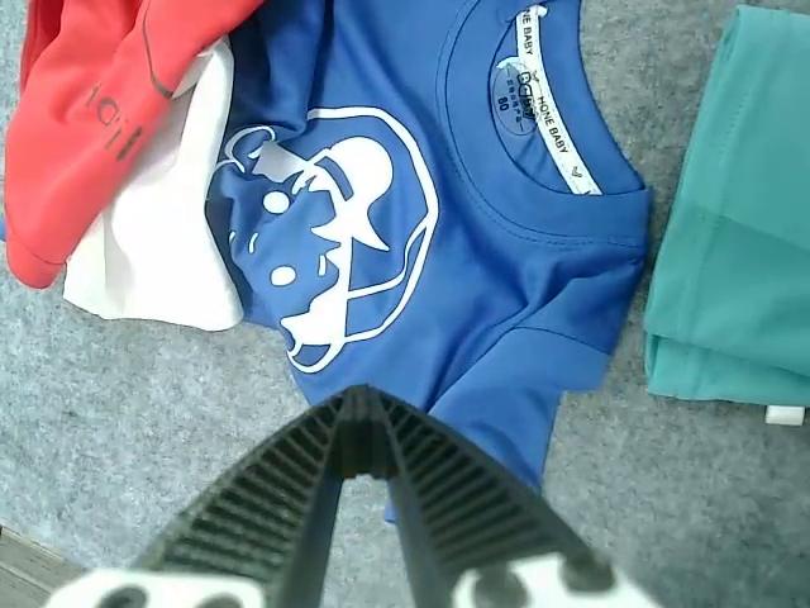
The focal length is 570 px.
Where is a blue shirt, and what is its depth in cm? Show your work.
Location: (398, 221)
Endpoints: (210, 191), (643, 255)
Apparent size = √((643 - 210)² + (255 - 191)²) = 438 px
Actual size ≈ 18.9 cm
Distance = focal length × actual size / apparent size = 570 × 18.9 / 438 = 24.6 cm
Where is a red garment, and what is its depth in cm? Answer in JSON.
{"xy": [105, 62], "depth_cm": 26.3}
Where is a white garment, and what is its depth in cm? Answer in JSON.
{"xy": [147, 262], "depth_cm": 27.1}
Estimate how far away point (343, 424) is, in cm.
11.6
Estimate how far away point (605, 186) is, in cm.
25.3
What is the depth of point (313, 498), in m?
0.095
